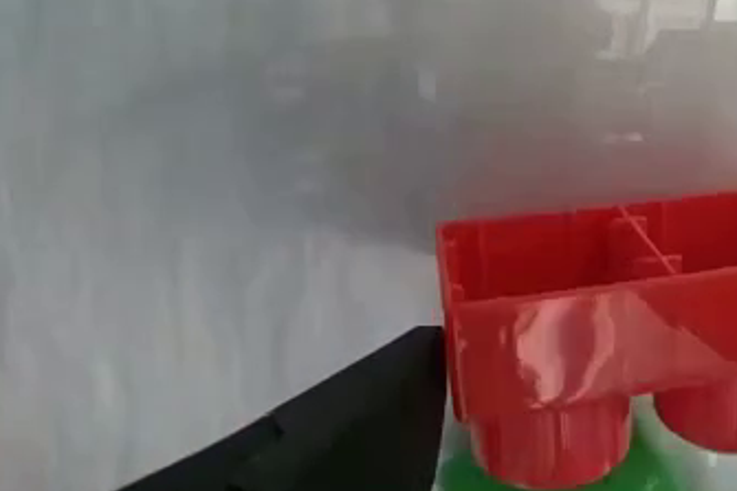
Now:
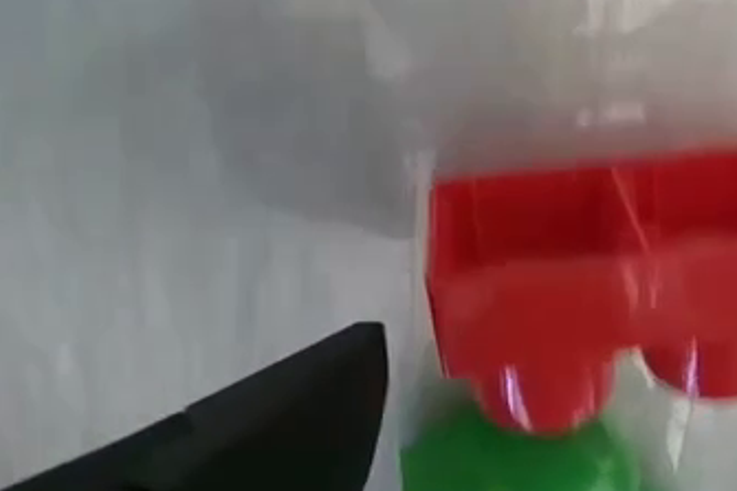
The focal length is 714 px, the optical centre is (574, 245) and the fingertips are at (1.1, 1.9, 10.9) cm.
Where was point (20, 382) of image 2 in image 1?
[61, 399]
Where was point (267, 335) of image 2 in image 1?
[301, 352]
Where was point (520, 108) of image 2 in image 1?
[545, 135]
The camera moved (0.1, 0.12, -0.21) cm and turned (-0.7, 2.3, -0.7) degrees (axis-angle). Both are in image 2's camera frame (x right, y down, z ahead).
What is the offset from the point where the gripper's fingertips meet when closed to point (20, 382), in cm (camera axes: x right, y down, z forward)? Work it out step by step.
In image 1: (61, 399)
Lens distortion: small
Without the rotation = (61, 399) rotated by (0.7, -2.3, 0.7) degrees = (16, 388)
Shift in y = 388 - 382 = 6 px, too small to triangulate
Depth ≈ 13.5 cm
Right of the camera = (x - centre x) · depth / focal length = (20 - 574) · 13.5 / 714 = -10.5 cm
Down from the camera = (y - centre y) · depth / focal length = (382 - 245) · 13.5 / 714 = 2.6 cm
Offset = (right, down, depth) - fingertips = (-10.5, 2.6, 13.5) - (1.1, 1.9, 10.9) = (-11.6, 0.7, 2.6) cm
If I closed now, would that point be between the fingertips? no
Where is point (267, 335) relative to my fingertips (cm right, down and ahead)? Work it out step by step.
In image 1: (301, 352)
Lens distortion: small
Without the rotation = (301, 352) rotated by (0.7, -2.3, 0.7) degrees = (267, 341)
Shift in y = 341 - 335 = 6 px, too small to triangulate
Depth ≈ 13.8 cm
Right of the camera = (x - centre x) · depth / focal length = (267 - 574) · 13.8 / 714 = -5.9 cm
Down from the camera = (y - centre y) · depth / focal length = (335 - 245) · 13.8 / 714 = 1.7 cm
Offset = (right, down, depth) - fingertips = (-5.9, 1.7, 13.8) - (1.1, 1.9, 10.9) = (-7.0, -0.2, 2.9) cm
If I closed now, would that point be between the fingertips? no
